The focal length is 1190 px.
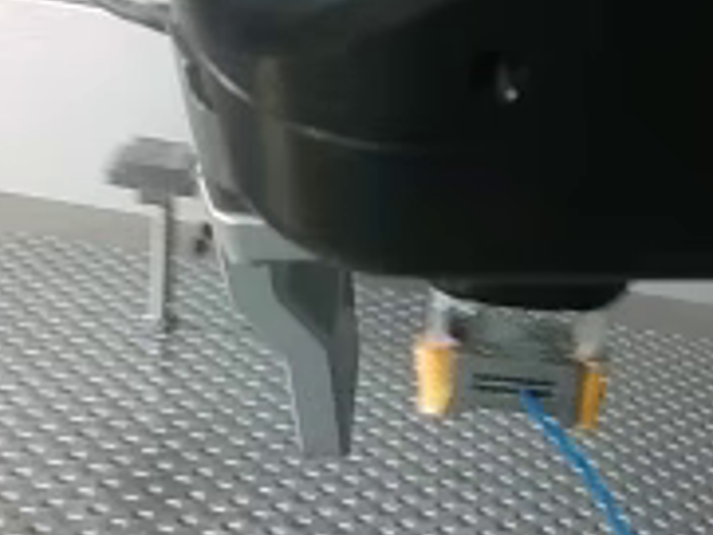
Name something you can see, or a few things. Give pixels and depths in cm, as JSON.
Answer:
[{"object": "held connector", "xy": [510, 379], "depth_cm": 40.5}]

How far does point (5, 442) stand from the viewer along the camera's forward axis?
0.59 metres

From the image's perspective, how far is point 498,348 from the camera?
40.5 centimetres

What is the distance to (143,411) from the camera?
63.1cm

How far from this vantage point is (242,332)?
2.391 feet

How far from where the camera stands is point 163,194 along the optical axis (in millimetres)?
639

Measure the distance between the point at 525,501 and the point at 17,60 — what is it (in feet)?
2.98

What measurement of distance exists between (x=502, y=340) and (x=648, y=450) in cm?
28.9

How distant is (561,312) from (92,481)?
275 mm

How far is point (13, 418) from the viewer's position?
612mm

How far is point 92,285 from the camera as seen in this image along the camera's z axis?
0.76 metres

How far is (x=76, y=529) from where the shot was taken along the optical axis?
0.54 metres

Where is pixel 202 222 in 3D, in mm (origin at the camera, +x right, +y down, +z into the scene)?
(-107, -31, 860)

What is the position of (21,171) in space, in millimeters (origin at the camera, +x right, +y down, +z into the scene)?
(-365, -104, 1375)

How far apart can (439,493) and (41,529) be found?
0.621 ft
